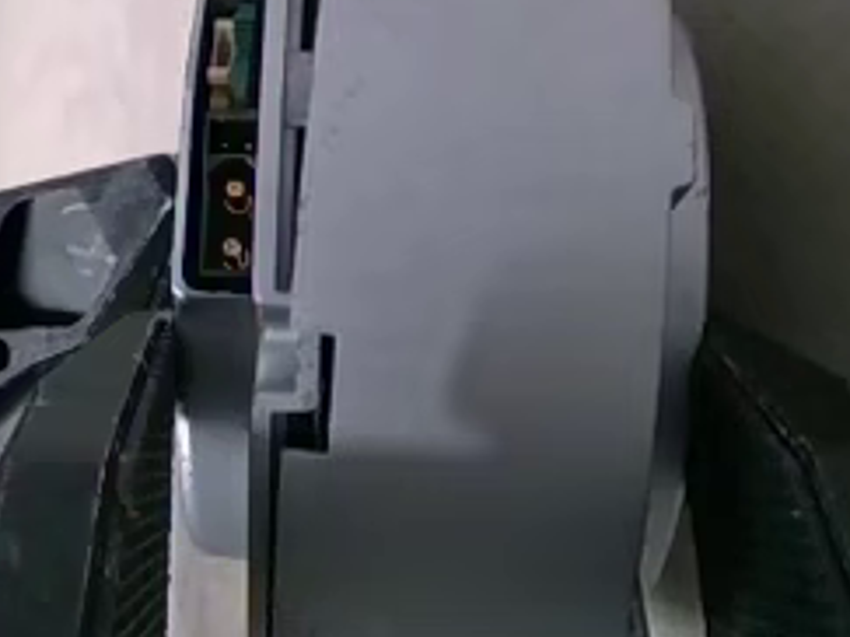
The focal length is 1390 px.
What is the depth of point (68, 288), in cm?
14.1
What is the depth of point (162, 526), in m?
0.09
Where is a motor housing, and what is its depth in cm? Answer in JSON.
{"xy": [484, 260], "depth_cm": 8.2}
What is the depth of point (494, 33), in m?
0.09
